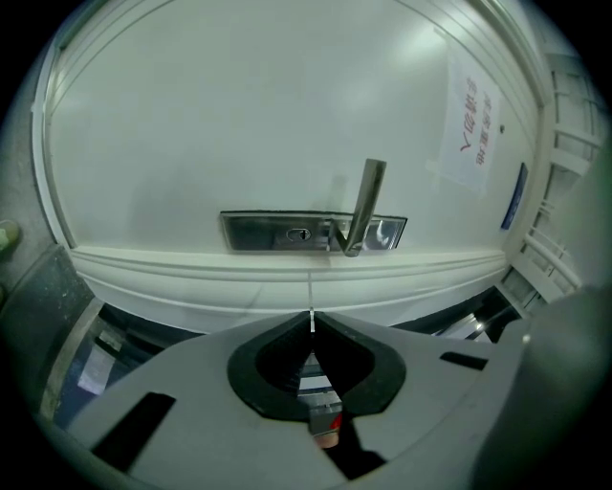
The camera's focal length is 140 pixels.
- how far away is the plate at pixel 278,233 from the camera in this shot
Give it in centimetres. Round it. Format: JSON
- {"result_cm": 22}
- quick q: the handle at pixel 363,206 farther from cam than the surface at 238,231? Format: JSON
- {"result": false}
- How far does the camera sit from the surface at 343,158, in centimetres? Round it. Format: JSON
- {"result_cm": 18}
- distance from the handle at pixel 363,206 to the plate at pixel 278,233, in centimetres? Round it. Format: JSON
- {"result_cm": 13}
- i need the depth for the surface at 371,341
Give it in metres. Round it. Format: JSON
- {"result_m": 0.06}
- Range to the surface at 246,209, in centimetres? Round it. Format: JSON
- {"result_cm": 20}
